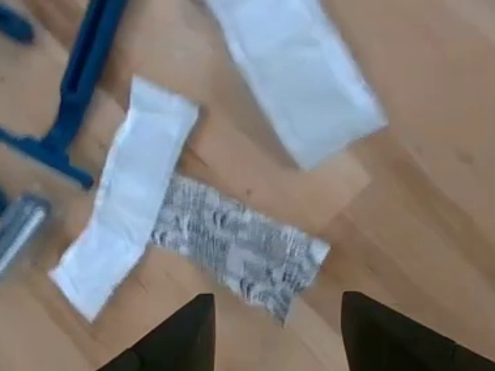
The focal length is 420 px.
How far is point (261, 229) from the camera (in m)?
0.13
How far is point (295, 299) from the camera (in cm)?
13.9
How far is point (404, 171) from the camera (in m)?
0.12
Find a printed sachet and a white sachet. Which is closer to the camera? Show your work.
Printed sachet: pixel (238, 248), depth ≈ 13.2 cm
White sachet: pixel (127, 196), depth ≈ 15.5 cm
Comparison: 13.2 < 15.5
Closer: printed sachet
